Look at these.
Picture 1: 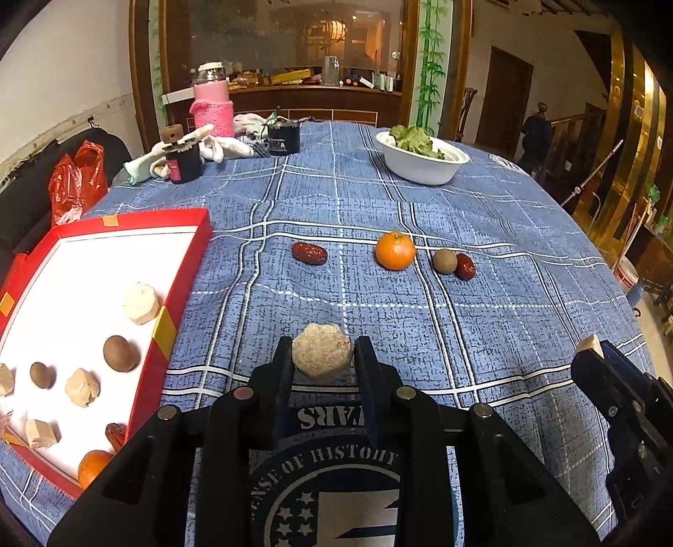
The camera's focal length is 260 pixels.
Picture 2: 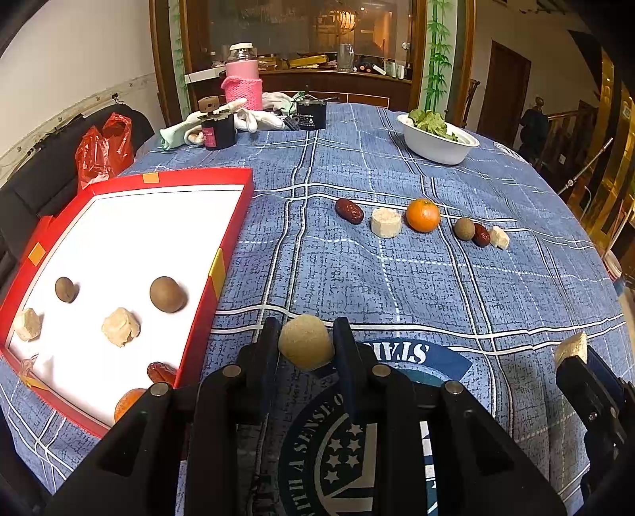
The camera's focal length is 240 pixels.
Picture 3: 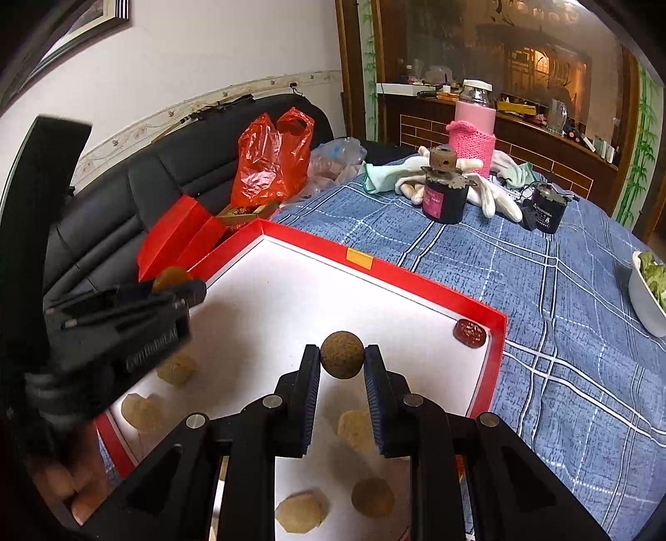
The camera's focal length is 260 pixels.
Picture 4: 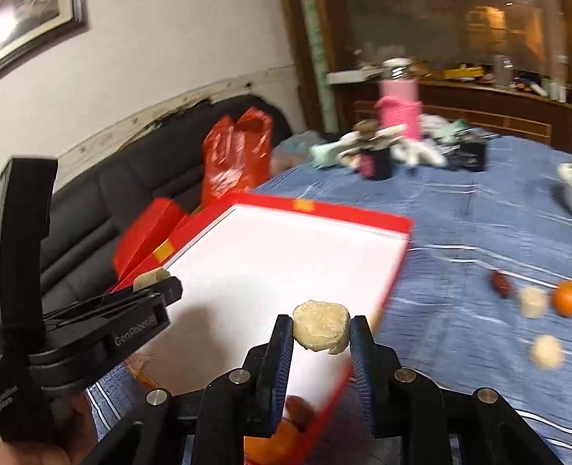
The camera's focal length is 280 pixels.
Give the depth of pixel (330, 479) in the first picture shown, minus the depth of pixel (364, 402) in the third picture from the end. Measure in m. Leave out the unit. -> 0.035
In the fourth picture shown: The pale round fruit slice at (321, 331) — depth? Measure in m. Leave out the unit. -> 0.108
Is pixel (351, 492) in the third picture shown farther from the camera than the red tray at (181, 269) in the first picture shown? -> no
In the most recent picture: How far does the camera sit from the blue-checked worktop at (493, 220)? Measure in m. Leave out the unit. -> 0.264
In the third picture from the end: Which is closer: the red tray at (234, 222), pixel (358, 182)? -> red tray at (234, 222)
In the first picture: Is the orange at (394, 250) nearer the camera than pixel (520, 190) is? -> yes
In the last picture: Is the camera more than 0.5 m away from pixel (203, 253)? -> no
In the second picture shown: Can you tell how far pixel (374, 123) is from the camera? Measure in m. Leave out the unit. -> 0.446
